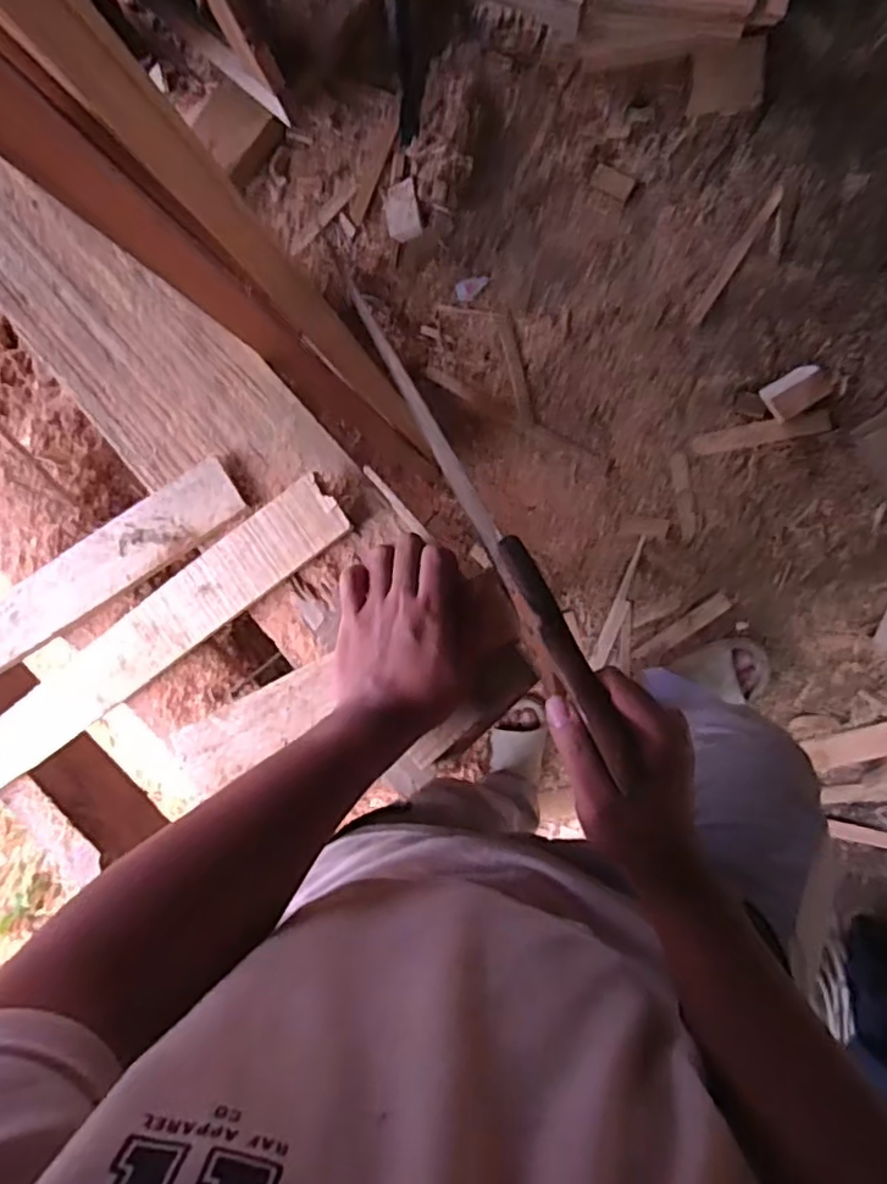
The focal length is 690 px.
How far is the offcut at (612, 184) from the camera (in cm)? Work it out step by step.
Edges: (593, 172), (632, 193)
True span ~ 8.1 cm
Span in pixels = sqrt((632 - 593)**2 + (193 - 172)**2) = 44 px
Depth = focal length * true span / span in pixels = 690 * 8.1 / 44 = 127.0 cm
